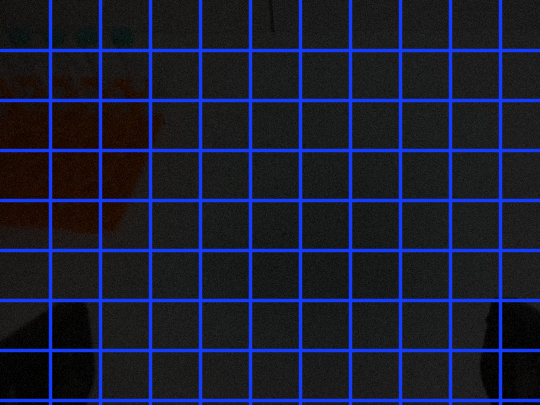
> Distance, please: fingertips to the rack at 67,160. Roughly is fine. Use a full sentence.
From the fingertips, the distance to the rack at 67,160 comes to 0.41 m.
